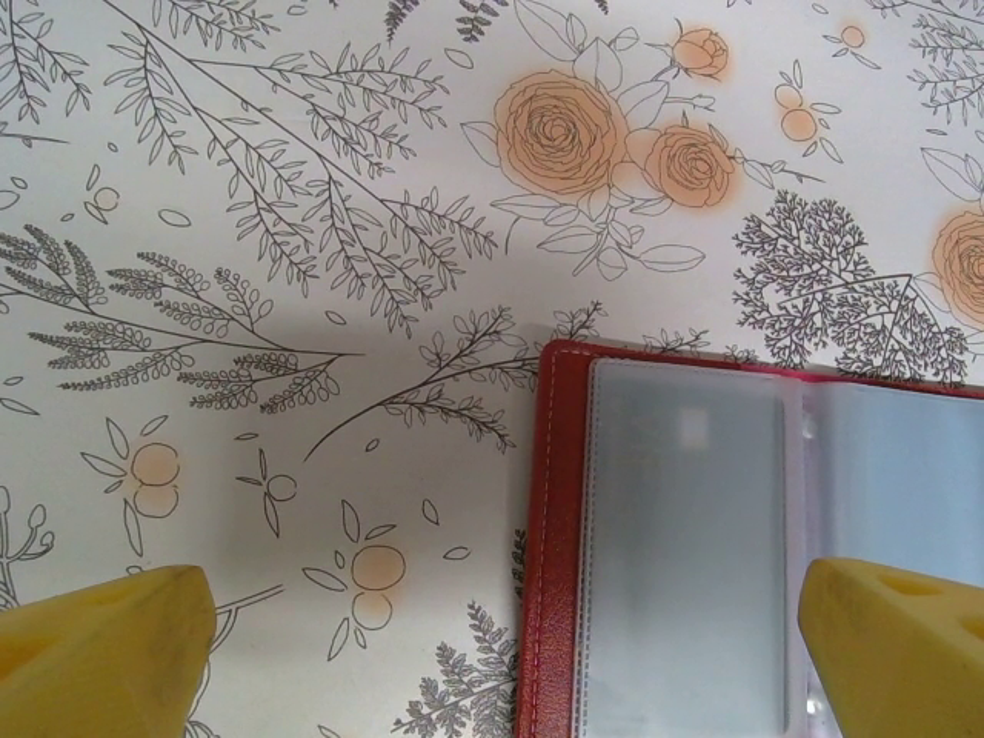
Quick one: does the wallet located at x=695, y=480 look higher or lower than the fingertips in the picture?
The wallet located at x=695, y=480 is higher in the picture.
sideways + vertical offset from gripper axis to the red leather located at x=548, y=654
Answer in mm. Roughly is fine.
Shift 11 mm right and 54 mm down.
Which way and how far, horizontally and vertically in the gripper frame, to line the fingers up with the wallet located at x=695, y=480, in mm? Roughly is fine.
It's 50 mm right and 23 mm down.
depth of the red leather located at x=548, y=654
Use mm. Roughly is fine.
The depth is 146 mm.
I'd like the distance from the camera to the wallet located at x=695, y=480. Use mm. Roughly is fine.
I'd say 157 mm.
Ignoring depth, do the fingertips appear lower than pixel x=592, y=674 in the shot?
No.
